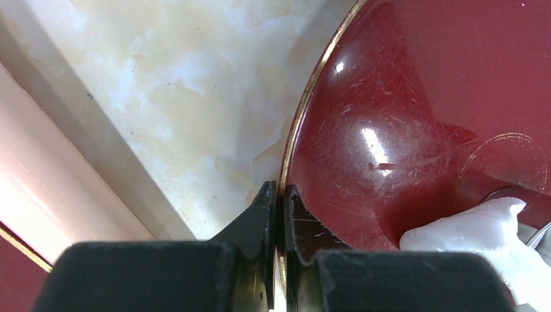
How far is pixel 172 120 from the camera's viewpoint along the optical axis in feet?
0.448

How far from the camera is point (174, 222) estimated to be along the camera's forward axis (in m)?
0.148

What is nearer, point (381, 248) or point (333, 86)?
point (333, 86)

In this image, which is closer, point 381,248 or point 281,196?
point 281,196

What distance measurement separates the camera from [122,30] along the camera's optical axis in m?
0.124

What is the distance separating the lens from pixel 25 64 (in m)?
0.120

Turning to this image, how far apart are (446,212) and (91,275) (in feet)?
0.599

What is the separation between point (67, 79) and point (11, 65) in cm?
2.0

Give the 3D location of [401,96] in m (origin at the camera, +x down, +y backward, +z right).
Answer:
(-0.030, -0.144, 0.063)

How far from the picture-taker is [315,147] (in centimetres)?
14.0

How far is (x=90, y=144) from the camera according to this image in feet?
0.434

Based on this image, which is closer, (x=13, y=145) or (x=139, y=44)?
(x=13, y=145)

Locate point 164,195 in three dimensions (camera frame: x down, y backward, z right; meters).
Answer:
(0.020, -0.144, -0.055)

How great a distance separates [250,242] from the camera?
0.250 ft

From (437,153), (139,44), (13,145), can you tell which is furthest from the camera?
(437,153)

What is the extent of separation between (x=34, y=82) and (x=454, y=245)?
207 millimetres

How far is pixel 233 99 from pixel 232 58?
0.062ft

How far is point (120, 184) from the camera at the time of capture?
139mm

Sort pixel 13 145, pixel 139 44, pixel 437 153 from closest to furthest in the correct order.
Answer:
pixel 13 145 → pixel 139 44 → pixel 437 153

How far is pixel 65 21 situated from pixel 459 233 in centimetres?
20.5

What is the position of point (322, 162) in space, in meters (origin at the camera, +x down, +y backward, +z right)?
(0.003, -0.143, 0.023)

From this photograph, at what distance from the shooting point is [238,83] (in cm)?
13.9

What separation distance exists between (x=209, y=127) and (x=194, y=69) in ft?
0.090
